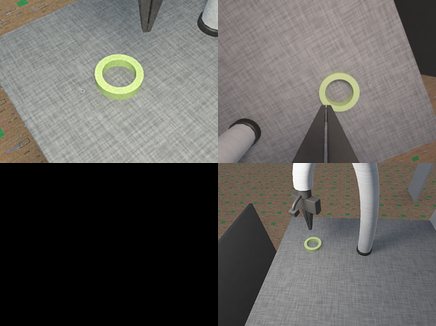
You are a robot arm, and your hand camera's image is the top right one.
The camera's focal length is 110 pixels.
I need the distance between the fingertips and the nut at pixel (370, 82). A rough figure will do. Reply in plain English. The straight-line distance between the gripper tips and the nut at pixel (370, 82) is 8 inches.
